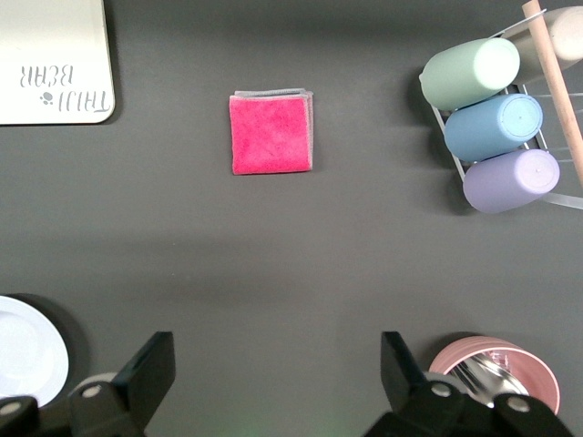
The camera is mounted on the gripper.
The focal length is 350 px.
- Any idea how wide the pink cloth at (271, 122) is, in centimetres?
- To fit around the pink cloth at (271, 122), the fingers should spread 11.6 centimeters.
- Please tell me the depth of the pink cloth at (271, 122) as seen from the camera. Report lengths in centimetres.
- The pink cloth at (271, 122) lies at roughly 51.4 centimeters from the camera.
